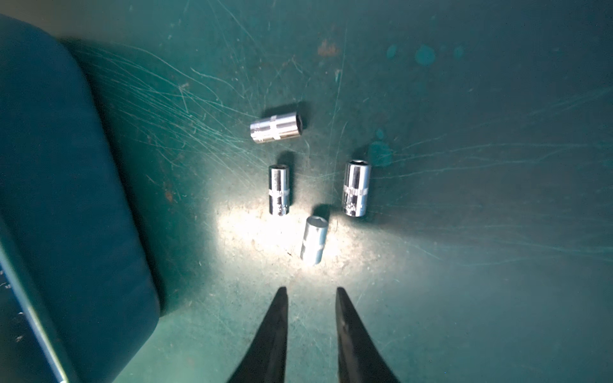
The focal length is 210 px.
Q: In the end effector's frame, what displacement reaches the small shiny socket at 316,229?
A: Right: 0.5 cm, then up: 1.5 cm, then forward: 3.3 cm
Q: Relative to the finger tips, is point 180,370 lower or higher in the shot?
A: Lower
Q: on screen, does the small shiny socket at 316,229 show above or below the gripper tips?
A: Above
